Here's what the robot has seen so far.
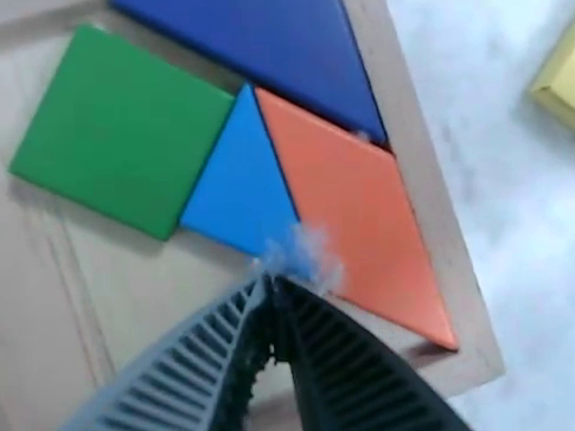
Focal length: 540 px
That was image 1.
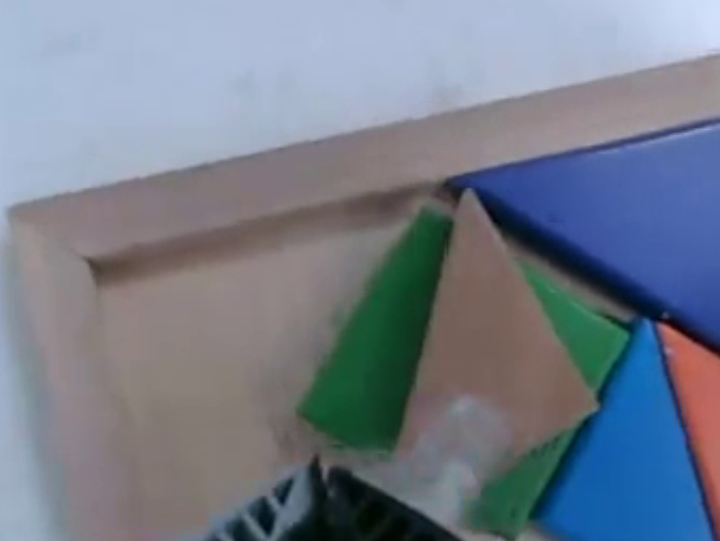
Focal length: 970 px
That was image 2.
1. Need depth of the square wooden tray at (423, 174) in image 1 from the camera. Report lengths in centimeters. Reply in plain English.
Seen from the camera, the square wooden tray at (423, 174) in image 1 lies at a depth of 11.6 centimetres.
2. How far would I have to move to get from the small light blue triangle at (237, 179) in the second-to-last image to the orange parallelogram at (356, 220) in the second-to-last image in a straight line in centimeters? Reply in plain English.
A straight line from the small light blue triangle at (237, 179) in the second-to-last image to the orange parallelogram at (356, 220) in the second-to-last image would be 2.6 centimetres long.
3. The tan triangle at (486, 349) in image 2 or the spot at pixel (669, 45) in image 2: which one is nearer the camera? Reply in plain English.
From the camera's viewpoint, the closer of the tan triangle at (486, 349) in image 2 and the spot at pixel (669, 45) in image 2 is the tan triangle at (486, 349) in image 2.
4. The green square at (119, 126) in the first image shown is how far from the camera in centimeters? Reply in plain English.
Relative to the camera, the green square at (119, 126) in the first image shown sits at a depth of 10.6 centimetres.
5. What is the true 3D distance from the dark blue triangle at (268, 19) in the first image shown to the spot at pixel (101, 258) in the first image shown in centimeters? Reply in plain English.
A string stretched from the dark blue triangle at (268, 19) in the first image shown to the spot at pixel (101, 258) in the first image shown would measure 6.0 centimetres.
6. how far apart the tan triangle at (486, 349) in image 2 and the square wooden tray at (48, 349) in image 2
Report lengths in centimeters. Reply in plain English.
From the tan triangle at (486, 349) in image 2 to the square wooden tray at (48, 349) in image 2 it is 5.6 centimetres.
